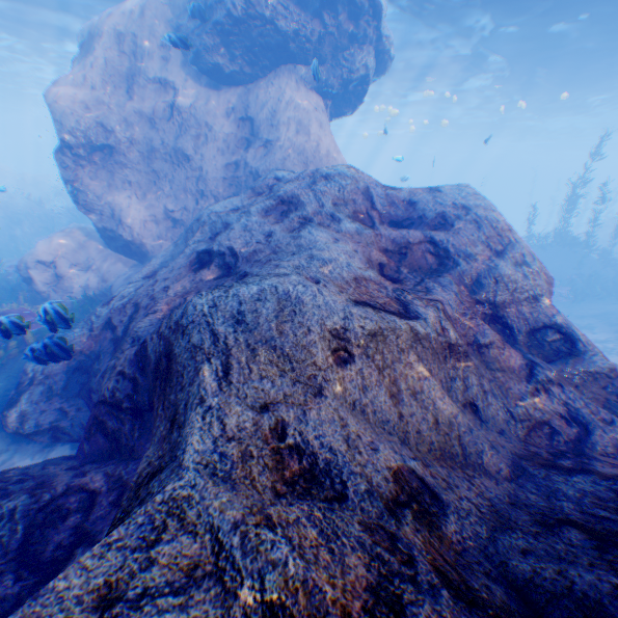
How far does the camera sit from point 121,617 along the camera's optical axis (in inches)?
59.4

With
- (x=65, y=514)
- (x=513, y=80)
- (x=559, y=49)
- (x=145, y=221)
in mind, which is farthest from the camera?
(x=513, y=80)

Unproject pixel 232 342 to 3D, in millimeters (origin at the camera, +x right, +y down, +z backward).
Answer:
(-667, 289, -2882)

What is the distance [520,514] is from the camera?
252 centimetres

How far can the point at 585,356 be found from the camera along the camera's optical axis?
4.85 meters

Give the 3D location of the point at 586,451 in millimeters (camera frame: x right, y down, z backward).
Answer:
(3142, 1613, -3763)

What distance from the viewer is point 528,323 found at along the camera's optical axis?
5.34m

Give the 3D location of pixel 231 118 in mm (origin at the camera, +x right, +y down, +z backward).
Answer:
(-2611, -6368, -11168)

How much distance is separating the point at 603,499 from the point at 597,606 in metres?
1.39

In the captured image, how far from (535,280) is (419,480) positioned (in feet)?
15.1

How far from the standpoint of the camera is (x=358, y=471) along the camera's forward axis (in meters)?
2.28

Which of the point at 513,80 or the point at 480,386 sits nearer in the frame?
the point at 480,386

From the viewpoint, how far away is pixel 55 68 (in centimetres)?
2753

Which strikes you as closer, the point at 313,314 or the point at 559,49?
the point at 313,314

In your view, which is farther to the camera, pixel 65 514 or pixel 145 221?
pixel 145 221

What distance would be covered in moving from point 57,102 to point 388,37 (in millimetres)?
10954

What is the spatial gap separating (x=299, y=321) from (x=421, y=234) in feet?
13.4

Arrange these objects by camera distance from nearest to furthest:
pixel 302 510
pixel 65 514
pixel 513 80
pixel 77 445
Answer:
pixel 302 510, pixel 65 514, pixel 77 445, pixel 513 80

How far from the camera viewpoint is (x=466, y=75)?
2321cm

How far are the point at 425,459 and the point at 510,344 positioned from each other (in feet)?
10.1

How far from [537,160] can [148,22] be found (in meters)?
92.4

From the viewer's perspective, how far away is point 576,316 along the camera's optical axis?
1721 cm

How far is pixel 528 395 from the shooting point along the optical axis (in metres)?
4.19
